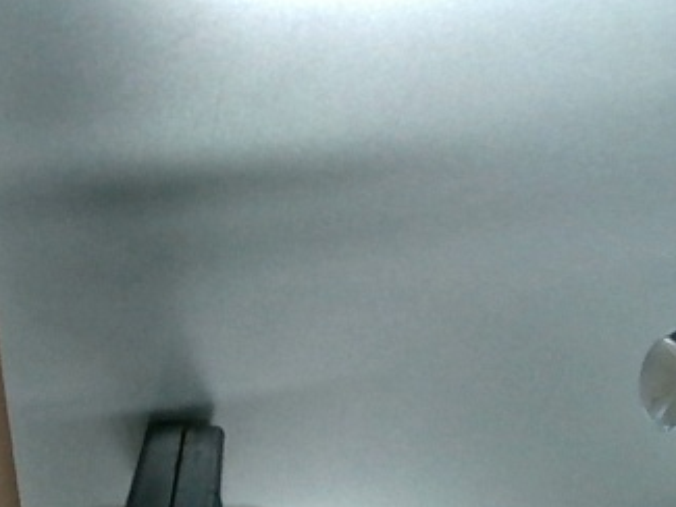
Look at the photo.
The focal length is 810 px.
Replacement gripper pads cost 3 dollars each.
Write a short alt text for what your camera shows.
Dark gripper fingers in front of a smooth grey surface, with a shiny rounded object partly in view at the right.
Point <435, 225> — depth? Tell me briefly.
It's roughly 16.7 centimeters from the lens.
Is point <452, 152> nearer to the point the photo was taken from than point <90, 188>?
No
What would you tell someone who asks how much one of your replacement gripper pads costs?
One replacement gripper pad costs 3 dollars.
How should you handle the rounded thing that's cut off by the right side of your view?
Bring it fully into view first, then grip it gently, as its shiny, smooth surface could slip or scratch.
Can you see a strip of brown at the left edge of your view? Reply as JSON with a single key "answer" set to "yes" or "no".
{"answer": "yes"}
